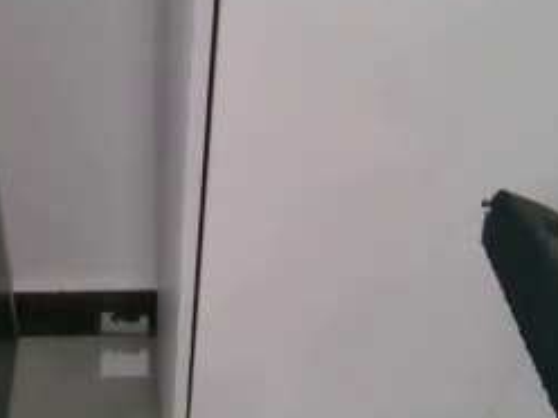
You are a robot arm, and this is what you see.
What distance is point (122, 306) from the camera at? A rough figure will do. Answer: 79 cm
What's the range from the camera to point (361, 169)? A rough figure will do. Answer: 40 cm
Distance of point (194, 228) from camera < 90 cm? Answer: yes
